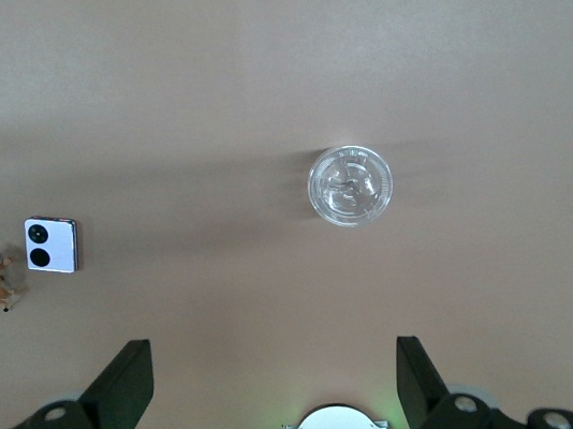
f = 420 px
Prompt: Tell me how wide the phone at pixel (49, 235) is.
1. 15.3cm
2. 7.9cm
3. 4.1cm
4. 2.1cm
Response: 2

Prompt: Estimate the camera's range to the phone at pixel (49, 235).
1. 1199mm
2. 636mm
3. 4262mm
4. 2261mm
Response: 2

